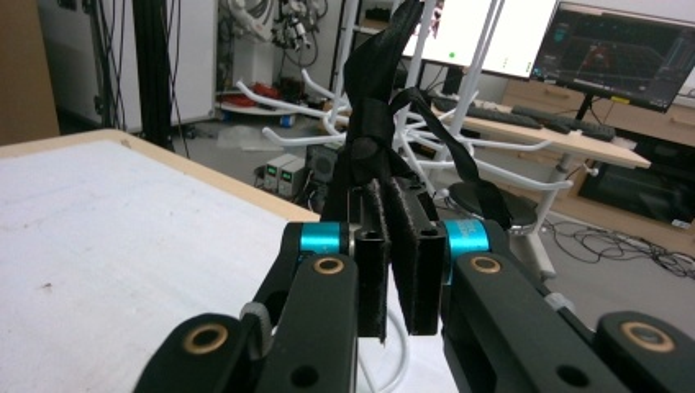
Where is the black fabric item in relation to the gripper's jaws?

The black fabric is at the tips of the gripper's jaws, in front of the white rack.

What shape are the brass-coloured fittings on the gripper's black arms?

Round, like rings

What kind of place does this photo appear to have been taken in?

It appears to be a lab or workshop with robotic equipment and computer desks.

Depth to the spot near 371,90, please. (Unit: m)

0.17 m

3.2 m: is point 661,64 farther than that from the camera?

No

